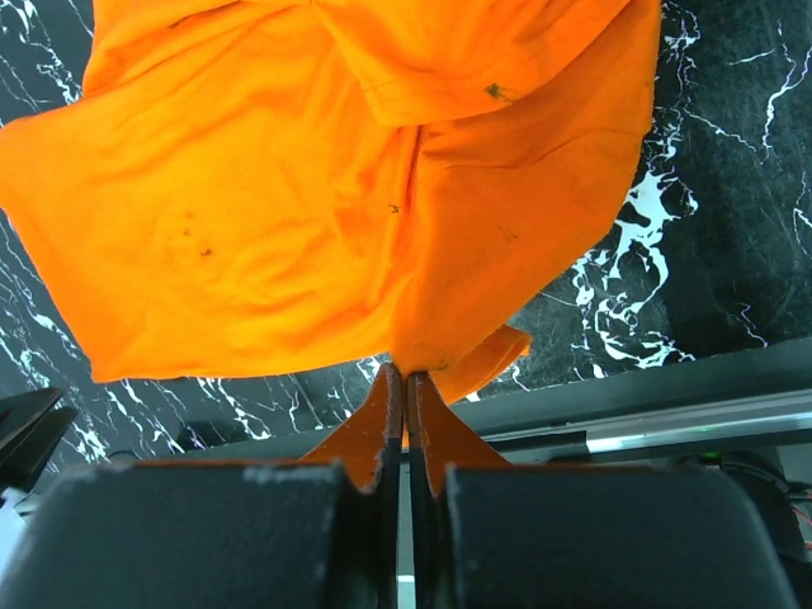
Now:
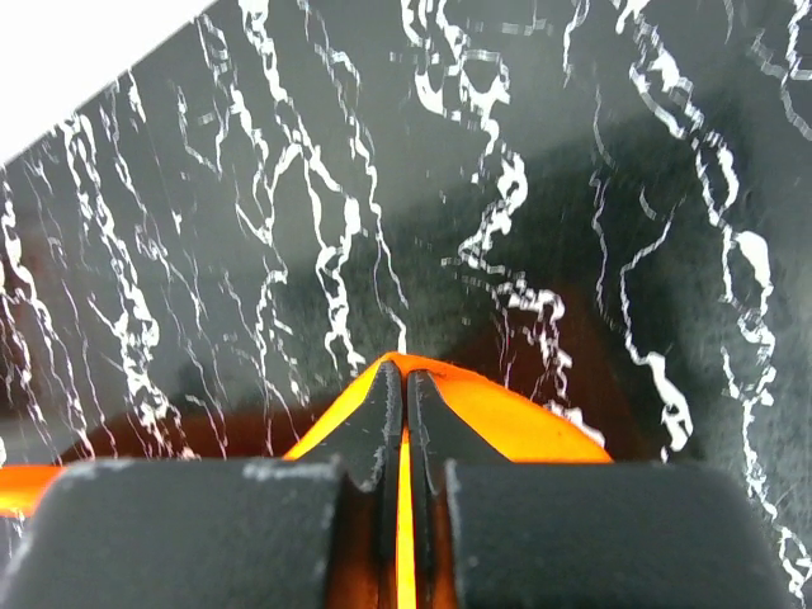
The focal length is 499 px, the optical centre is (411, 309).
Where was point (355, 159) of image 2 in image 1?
out of view
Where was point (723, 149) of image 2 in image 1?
out of view
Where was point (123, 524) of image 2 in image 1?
on the gripper
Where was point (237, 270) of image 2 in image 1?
out of view
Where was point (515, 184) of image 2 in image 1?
out of view
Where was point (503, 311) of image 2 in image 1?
out of view
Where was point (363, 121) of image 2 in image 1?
out of view
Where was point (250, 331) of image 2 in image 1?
out of view
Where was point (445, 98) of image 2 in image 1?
out of view
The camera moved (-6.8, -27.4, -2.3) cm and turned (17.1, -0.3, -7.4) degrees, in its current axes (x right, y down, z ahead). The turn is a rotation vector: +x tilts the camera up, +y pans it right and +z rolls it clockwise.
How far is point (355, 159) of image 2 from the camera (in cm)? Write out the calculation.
Same point in image 1: out of view, so can't triangulate
Estimated depth ~ 32.2 cm
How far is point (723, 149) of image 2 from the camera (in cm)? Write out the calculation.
Same point in image 1: out of view, so can't triangulate
Estimated depth ~ 24.0 cm
